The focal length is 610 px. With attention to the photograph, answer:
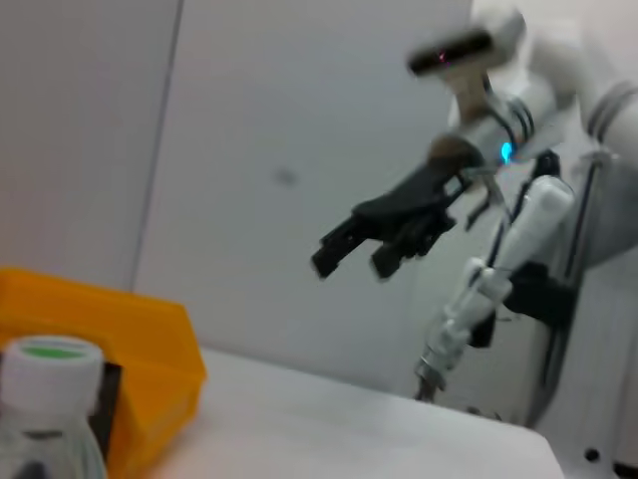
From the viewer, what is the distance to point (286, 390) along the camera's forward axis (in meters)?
0.738

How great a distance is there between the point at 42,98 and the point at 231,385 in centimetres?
37.4

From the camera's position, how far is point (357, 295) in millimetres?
837

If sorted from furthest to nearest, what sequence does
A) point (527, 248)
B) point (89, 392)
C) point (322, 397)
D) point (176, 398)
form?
point (527, 248) → point (322, 397) → point (176, 398) → point (89, 392)

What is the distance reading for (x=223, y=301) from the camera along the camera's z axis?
868 mm

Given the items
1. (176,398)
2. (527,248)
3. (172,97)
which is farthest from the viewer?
(527,248)

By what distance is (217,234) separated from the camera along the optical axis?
866mm

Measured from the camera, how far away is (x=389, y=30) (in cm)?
81.7

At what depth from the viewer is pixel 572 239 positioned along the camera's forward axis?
1.942 meters

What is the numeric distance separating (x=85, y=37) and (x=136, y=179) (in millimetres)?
220

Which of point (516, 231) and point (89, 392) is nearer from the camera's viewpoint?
point (89, 392)

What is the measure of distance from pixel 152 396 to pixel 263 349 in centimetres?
32.0

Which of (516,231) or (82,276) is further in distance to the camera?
(516,231)

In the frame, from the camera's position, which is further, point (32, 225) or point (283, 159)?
point (283, 159)

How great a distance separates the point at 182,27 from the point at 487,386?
6.079 ft

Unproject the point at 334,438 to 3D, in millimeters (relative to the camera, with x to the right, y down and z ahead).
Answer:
(16, 202, 621)

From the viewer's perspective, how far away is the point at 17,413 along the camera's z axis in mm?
197

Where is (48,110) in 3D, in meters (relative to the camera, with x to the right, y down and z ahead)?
(-0.278, -0.132, 0.631)

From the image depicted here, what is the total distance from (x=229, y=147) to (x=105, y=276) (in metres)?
0.242

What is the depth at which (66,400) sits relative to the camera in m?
0.198

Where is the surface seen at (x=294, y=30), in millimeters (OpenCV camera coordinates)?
(-33, -284, 835)

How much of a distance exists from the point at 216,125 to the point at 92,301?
14.54 inches

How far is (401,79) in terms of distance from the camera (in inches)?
32.16
